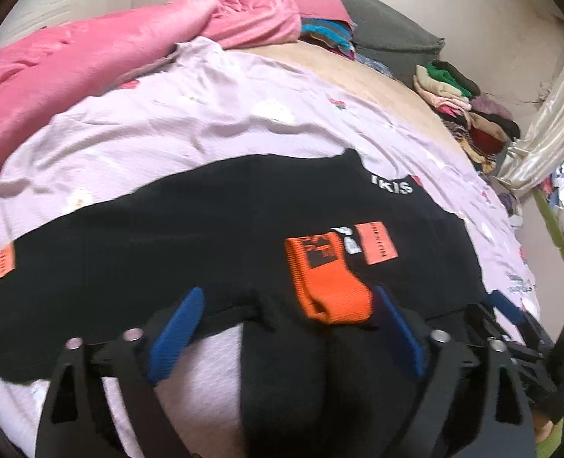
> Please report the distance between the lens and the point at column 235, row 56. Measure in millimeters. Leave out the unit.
469
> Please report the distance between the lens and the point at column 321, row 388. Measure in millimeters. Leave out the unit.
137
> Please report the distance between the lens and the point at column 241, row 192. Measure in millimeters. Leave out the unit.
211
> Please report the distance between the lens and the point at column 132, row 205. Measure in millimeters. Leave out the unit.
167
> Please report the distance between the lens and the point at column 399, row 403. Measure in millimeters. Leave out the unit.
137
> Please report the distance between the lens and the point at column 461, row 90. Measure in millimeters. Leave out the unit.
1089
